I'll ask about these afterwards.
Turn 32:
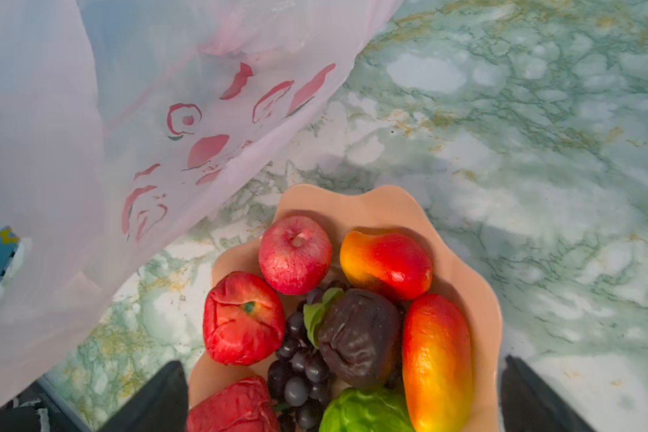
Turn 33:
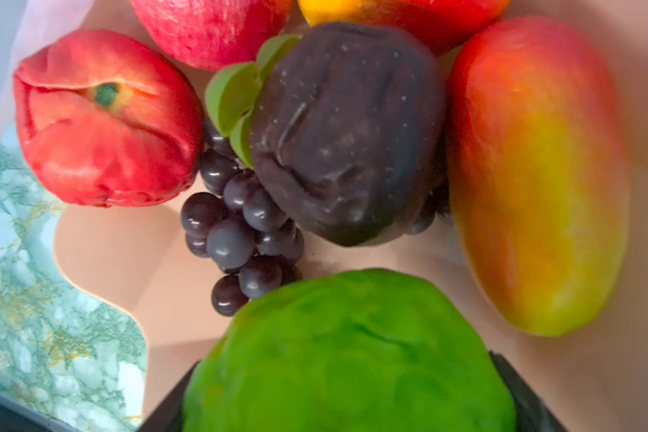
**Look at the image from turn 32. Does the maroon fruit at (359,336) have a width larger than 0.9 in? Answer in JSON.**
{"value": true}

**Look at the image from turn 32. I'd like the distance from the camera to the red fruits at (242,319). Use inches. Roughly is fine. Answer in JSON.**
{"value_in": 11}

